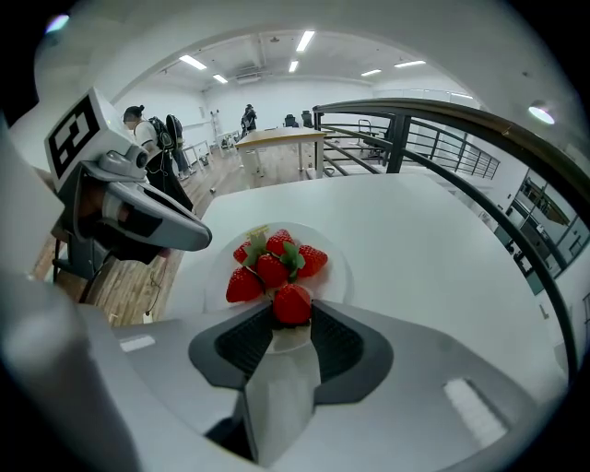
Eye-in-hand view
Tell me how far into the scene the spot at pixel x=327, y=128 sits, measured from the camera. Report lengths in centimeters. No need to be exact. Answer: 127 centimeters
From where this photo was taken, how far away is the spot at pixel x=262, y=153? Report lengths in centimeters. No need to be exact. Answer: 358 centimeters
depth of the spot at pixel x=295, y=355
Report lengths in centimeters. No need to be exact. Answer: 10 centimeters
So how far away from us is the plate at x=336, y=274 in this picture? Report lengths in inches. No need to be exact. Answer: 5 inches
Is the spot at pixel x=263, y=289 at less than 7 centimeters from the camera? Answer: no
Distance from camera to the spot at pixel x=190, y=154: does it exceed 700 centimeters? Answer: no
